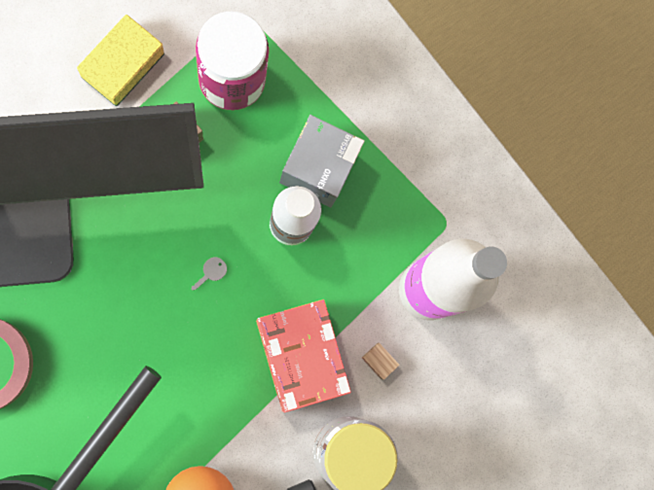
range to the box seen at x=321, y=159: 1193 millimeters
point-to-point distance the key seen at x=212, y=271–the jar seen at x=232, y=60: 259 millimeters
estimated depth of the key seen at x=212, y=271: 1237 millimeters
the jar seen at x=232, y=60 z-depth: 1136 millimeters
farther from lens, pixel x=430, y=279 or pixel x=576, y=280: Pixel x=576, y=280
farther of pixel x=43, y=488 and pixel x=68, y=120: Pixel x=43, y=488
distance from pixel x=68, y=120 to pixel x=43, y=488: 468 millimeters
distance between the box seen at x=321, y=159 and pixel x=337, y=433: 314 millimeters
